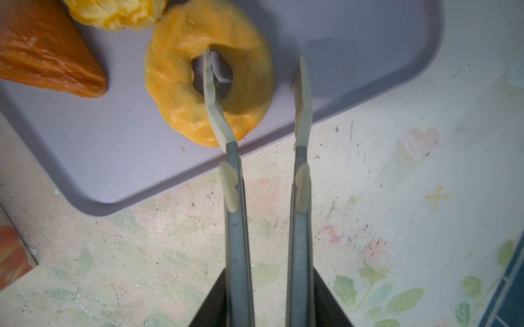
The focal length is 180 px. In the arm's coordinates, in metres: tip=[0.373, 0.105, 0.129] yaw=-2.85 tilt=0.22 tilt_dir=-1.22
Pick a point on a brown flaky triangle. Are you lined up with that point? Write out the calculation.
Brown flaky triangle: at (46, 56)
Where the gripper would land: (265, 192)
Offset right in the picture ≈ -0.162 m
Offset up in the picture ≈ 0.115 m
Picture right, in the arm's axes = (cos(yaw), sin(yaw)) = (cos(-2.85), sin(-2.85)) = (-0.958, -0.287)
Picture up, in the arm's axes = (-sin(yaw), cos(yaw)) = (0.287, -0.958)
Move = offset right × picture right + offset up × picture up = -0.162 × (-0.958, -0.287) + 0.115 × (0.287, -0.958) = (0.188, -0.064) m
New position = tip + move = (0.373, 0.105) + (0.188, -0.064) = (0.561, 0.041) m
Distance to move = √(0.188² + (-0.064)²) = 0.199 m
Lined up (within 0.02 m)? 0.199 ≥ 0.02, so no
